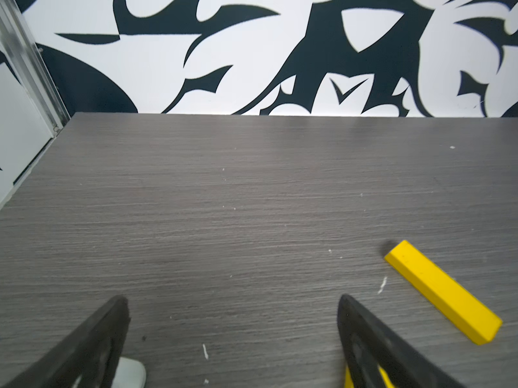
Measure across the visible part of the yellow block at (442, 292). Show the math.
Physical span ≈ 3.2 cm
Opposite edges: (432, 304), (454, 280)
Span in pixels = √((454 - 432)² + (304 - 280)²) = 33 px
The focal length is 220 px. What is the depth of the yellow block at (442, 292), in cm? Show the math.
Distance = focal length × physical span / span in pixels = 220 × 3.2 / 33 = 21.3 cm
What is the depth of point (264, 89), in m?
0.454
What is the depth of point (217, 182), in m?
0.313
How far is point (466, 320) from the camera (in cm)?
19.1
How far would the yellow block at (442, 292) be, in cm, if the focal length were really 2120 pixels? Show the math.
Distance = focal length × physical span / span in pixels = 2120 × 3.2 / 33 = 205.6 cm
